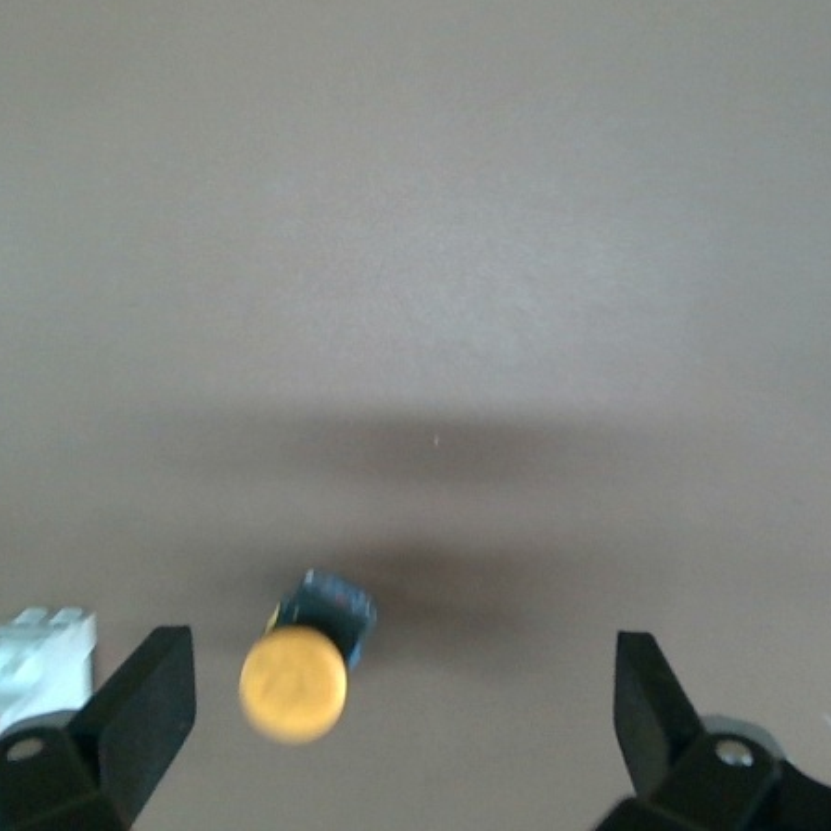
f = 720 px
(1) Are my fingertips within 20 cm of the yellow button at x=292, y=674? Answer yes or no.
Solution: yes
